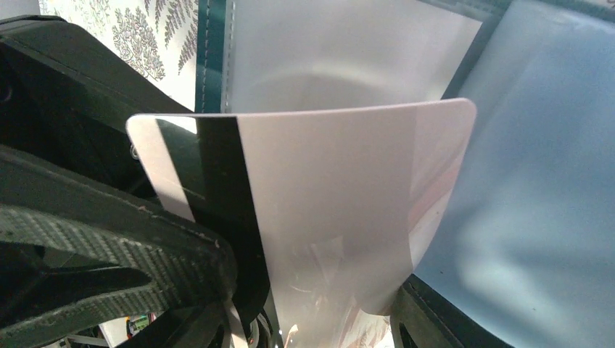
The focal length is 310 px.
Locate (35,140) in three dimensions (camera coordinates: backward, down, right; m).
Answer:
(-0.093, -0.011, -0.083)

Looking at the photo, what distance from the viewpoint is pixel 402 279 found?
0.247 ft

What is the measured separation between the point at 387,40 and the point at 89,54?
0.280 feet

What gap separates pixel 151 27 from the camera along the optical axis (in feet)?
0.615

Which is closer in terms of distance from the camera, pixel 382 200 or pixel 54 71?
pixel 382 200

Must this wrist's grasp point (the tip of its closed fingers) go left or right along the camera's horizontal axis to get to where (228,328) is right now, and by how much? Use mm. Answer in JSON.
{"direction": "left", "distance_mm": 24}

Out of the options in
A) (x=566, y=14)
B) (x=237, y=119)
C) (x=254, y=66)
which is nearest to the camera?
(x=237, y=119)

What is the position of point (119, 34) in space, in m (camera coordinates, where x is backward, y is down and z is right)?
(-0.219, -0.101, -0.135)

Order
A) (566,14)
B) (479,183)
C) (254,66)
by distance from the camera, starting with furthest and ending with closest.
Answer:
(254,66) → (479,183) → (566,14)

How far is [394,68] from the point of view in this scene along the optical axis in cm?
9.5

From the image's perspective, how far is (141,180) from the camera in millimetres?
112

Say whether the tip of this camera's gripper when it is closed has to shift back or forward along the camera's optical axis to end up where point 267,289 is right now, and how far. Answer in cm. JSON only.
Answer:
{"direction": "back", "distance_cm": 2.7}

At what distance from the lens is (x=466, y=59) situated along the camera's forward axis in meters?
0.082

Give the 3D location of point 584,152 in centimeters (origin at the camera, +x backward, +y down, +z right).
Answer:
(-7.2, -0.6, 6.5)

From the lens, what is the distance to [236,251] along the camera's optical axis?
0.199 ft

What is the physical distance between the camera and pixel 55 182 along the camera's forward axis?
0.177ft

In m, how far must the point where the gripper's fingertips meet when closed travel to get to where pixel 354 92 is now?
0.063

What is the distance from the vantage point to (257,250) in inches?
2.39

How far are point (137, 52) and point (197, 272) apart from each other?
0.205 metres

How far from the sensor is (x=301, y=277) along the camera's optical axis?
0.217 ft

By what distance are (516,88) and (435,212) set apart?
4.2 centimetres

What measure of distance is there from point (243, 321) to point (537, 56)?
96 mm

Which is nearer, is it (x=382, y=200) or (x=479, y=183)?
(x=382, y=200)

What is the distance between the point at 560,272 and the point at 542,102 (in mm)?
45

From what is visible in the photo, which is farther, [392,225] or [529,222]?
[529,222]

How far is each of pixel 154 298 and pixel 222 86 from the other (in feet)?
0.370

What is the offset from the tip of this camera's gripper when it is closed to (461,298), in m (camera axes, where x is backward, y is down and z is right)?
(-0.008, 0.007, 0.049)
